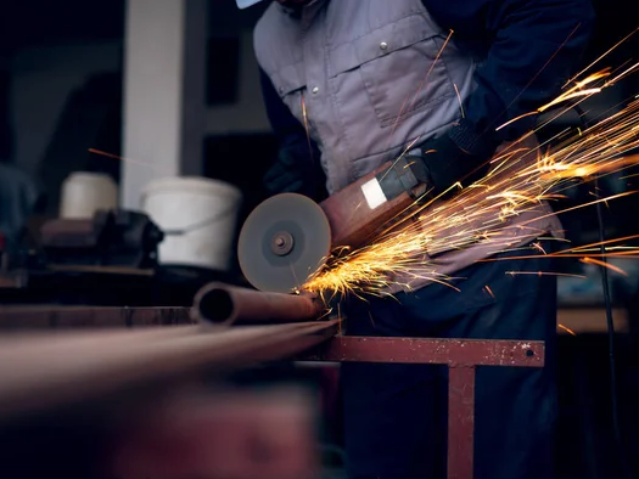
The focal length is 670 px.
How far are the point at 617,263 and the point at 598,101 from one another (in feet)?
2.84

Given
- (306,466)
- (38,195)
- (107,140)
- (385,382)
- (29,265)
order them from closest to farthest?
(306,466), (385,382), (29,265), (38,195), (107,140)

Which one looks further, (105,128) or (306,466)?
(105,128)

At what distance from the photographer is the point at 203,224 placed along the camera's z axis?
2.98 metres

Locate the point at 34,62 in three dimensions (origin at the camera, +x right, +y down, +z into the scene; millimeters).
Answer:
(-2229, -1386, 5217)

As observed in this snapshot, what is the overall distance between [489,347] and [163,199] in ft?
6.78

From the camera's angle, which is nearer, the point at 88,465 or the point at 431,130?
the point at 88,465

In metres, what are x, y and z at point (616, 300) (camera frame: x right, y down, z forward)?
(1.30, 0.27, 2.92)

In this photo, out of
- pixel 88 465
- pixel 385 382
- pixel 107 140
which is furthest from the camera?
pixel 107 140

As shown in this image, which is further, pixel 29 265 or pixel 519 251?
pixel 29 265

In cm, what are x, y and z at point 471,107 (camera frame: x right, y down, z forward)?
(36, -31, 155)

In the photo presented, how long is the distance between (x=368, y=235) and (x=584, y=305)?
5.81 ft

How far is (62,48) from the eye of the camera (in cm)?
514

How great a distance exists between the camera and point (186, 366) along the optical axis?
68cm

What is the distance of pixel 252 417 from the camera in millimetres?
962

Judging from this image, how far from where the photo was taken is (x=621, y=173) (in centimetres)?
292

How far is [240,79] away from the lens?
4705 millimetres

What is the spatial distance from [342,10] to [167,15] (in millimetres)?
1985

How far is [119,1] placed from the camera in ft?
14.9

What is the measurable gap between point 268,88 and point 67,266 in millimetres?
987

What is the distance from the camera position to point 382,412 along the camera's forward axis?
5.75ft

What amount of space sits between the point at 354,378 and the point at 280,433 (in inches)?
31.0

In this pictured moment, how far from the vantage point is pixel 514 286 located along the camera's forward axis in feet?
5.17
